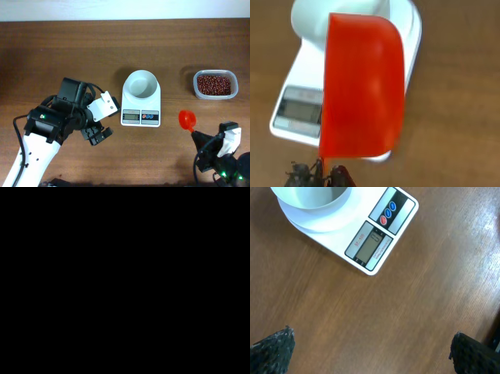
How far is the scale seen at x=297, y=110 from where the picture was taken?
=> 38.7 cm.
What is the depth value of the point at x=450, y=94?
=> 36.5 cm.
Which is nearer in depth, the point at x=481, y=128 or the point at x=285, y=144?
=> The point at x=481, y=128.
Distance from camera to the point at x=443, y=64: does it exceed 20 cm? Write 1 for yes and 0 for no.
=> 1
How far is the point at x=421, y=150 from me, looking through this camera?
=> 34.6 cm.
